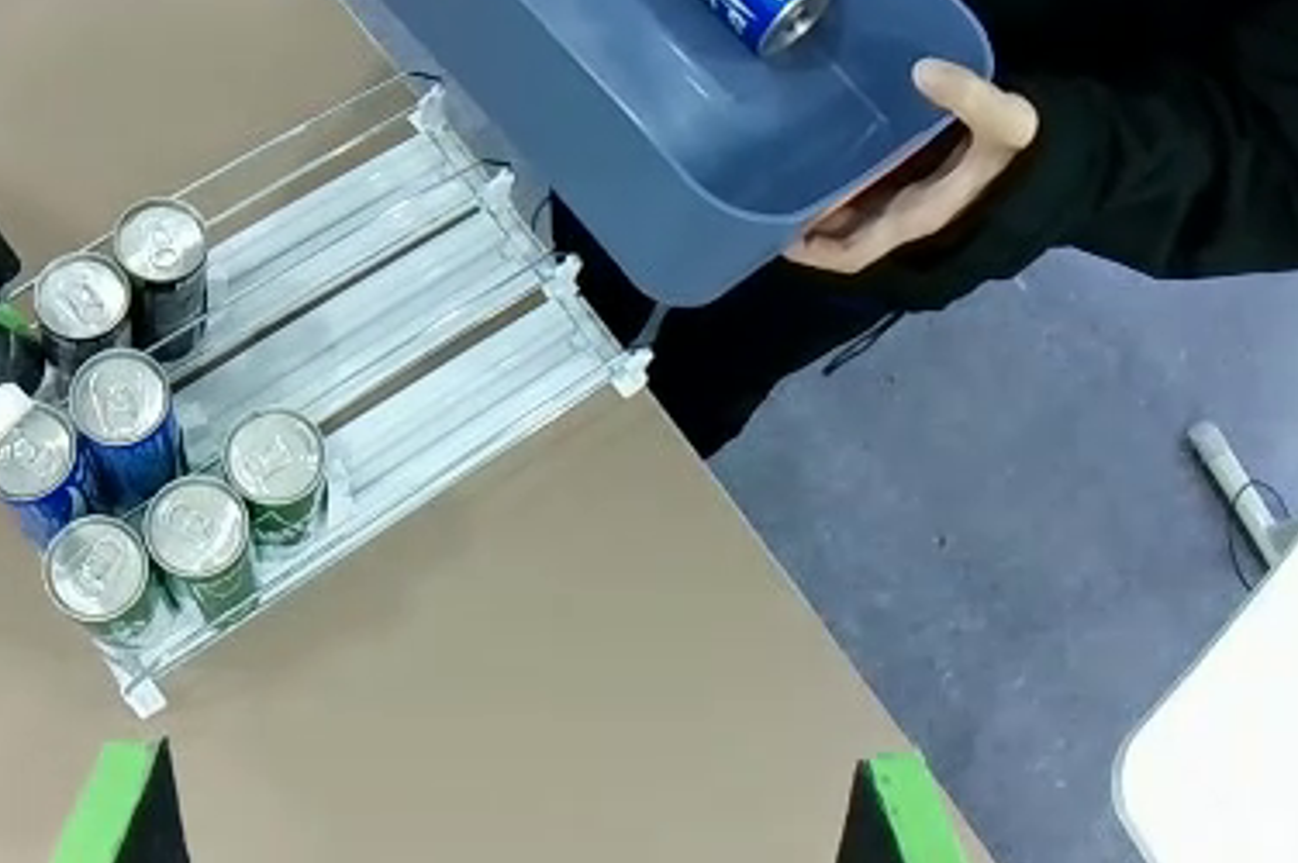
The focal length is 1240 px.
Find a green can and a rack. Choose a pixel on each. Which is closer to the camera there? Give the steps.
Green can: pixel (195, 519), depth ≈ 59.4 cm
Rack: pixel (388, 298), depth ≈ 79.2 cm
Comparison: 59.4 < 79.2
Closer to the camera: green can
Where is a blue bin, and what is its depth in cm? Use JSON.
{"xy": [747, 125], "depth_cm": 59.9}
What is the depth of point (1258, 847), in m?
0.768
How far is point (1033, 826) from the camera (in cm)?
169.4
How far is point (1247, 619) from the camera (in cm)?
82.3
